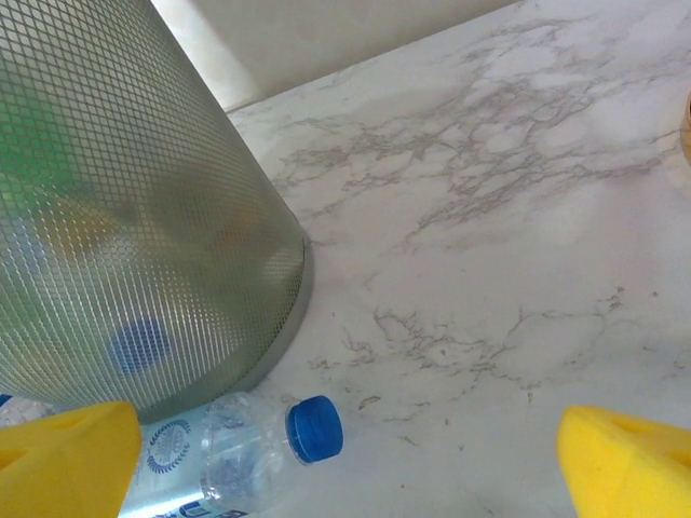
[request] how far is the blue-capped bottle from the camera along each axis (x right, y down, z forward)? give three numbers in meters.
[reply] [-0.064, 0.102, 0.218]
